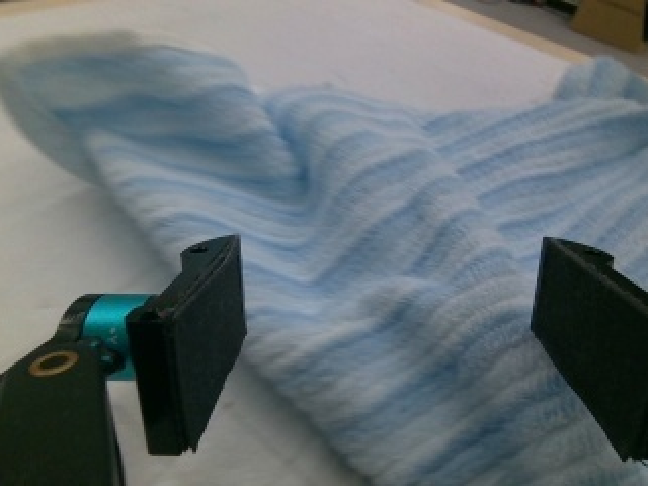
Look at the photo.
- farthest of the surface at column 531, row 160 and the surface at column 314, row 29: surface at column 314, row 29
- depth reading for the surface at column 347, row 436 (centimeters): 10
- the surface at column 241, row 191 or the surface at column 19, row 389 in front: surface at column 19, row 389
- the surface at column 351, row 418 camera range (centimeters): 10
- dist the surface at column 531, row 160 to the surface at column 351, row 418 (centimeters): 16
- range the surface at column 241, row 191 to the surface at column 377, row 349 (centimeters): 9
